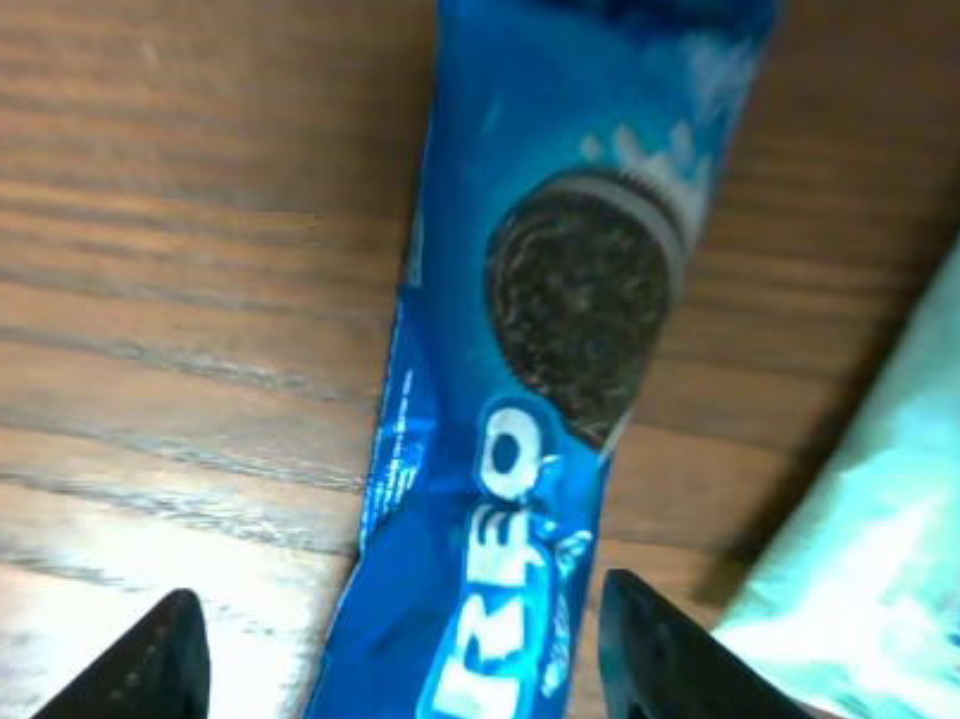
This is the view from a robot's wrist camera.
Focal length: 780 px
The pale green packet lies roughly 0.118 m from the fingertips.
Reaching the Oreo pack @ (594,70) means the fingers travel 0.031 m right, 0.063 m up and 0.053 m forward.
